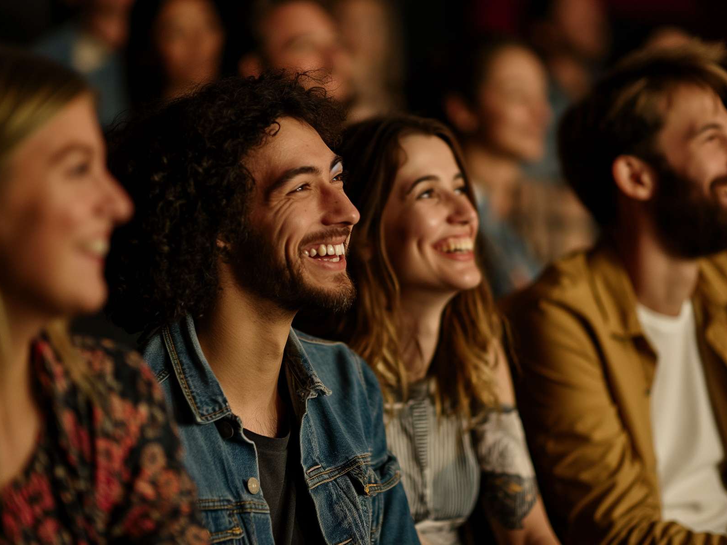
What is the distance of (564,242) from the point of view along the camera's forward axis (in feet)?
12.1

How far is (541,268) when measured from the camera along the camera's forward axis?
342cm

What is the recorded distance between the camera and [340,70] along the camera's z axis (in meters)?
3.08

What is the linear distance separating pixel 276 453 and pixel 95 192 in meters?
0.56

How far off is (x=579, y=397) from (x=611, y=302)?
293 mm

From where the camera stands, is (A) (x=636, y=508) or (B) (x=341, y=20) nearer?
(A) (x=636, y=508)

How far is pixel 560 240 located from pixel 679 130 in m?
1.64

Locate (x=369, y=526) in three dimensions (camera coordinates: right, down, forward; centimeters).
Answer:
(1, 41, 141)

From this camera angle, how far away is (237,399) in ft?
4.35

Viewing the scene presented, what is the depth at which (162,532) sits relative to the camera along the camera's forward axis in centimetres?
99

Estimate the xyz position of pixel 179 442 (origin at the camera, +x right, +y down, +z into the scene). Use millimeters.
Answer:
(-228, 211, 1072)

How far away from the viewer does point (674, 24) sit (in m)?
5.84

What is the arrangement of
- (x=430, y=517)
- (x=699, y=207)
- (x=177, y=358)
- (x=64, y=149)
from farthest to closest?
(x=699, y=207) → (x=430, y=517) → (x=177, y=358) → (x=64, y=149)

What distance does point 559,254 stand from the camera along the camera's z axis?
364 cm

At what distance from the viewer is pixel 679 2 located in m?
5.95

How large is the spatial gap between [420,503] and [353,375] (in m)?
0.35

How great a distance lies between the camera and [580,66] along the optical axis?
4.78 metres

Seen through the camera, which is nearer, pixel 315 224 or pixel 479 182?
pixel 315 224

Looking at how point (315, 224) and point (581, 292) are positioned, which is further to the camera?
point (581, 292)

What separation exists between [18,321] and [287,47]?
224 cm

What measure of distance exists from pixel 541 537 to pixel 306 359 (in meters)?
0.62

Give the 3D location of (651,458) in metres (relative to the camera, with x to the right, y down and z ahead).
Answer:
(0.63, 0.41, 1.89)

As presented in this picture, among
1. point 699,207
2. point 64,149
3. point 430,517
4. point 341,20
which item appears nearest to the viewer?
point 64,149
